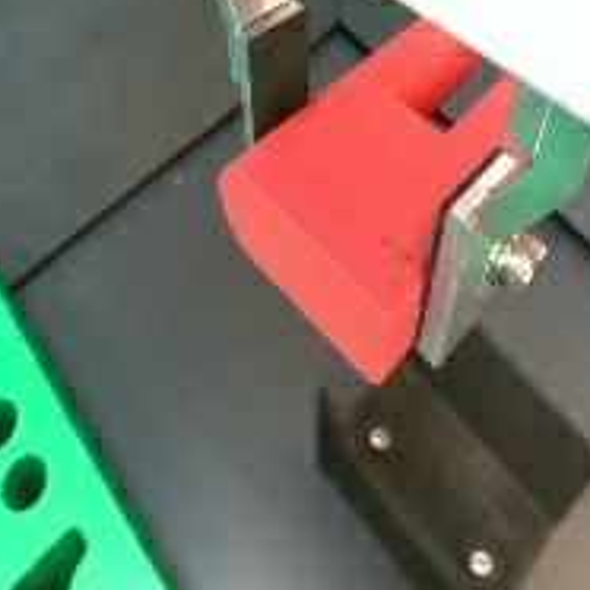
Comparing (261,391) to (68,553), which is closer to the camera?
(68,553)

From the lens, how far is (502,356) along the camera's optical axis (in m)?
0.281

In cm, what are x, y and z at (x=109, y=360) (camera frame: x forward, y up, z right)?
(32.9, -3.2, -12.1)

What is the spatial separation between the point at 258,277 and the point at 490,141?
219 millimetres

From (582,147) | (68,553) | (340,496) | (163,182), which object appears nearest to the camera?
(582,147)

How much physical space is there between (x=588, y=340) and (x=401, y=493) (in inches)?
6.19

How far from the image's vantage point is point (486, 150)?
0.495ft

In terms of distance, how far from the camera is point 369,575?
26.8cm

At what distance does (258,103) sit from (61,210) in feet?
0.813

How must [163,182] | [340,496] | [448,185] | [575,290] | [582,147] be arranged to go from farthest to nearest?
[163,182]
[575,290]
[340,496]
[448,185]
[582,147]

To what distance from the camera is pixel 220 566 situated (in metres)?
0.273

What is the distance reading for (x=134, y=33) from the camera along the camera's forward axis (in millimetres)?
370

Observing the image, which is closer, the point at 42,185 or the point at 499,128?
the point at 499,128

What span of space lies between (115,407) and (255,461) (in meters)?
0.093

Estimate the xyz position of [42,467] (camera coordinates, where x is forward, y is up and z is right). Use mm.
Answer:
(261, -68, -131)

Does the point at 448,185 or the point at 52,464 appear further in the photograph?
the point at 52,464

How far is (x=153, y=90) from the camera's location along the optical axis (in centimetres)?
38.0

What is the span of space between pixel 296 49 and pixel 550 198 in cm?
9.1

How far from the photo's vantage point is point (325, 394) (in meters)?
0.234

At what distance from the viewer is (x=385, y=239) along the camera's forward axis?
134mm

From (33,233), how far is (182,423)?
0.148 meters

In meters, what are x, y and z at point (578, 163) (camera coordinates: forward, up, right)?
(0.092, 0.019, 0.054)

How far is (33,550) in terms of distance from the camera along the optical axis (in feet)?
0.762
